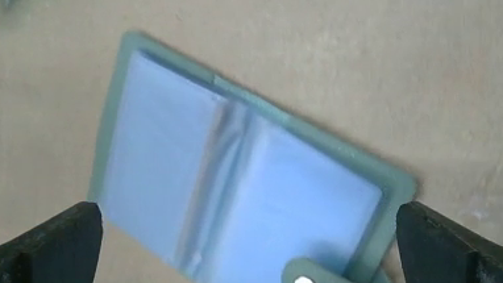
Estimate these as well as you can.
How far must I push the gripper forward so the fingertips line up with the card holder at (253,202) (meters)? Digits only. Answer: 0.049
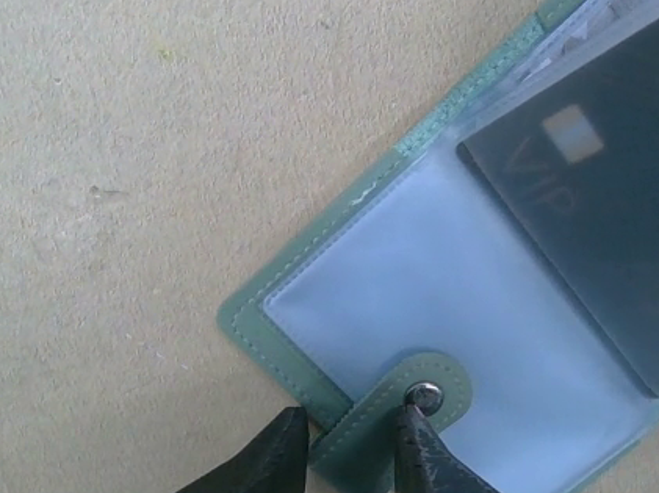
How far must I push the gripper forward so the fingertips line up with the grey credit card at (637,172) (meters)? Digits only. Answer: 0.020
